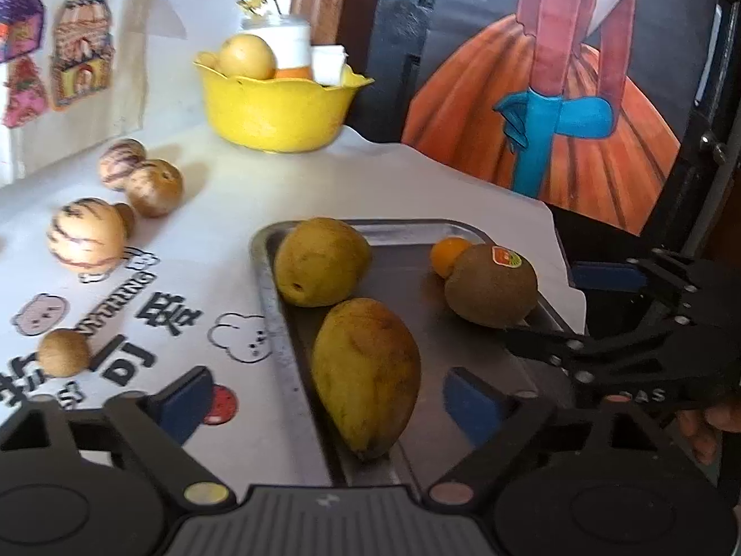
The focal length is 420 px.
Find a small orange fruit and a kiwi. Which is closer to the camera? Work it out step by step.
Small orange fruit: at (445, 252), depth ≈ 29.9 cm
Kiwi: at (492, 285), depth ≈ 24.7 cm
Compare the depths: 24.7 < 29.9
Answer: kiwi
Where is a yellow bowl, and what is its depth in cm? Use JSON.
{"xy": [279, 115], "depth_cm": 41.7}
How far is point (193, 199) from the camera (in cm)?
35.9
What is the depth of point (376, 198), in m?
0.420
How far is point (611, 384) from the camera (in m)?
0.144
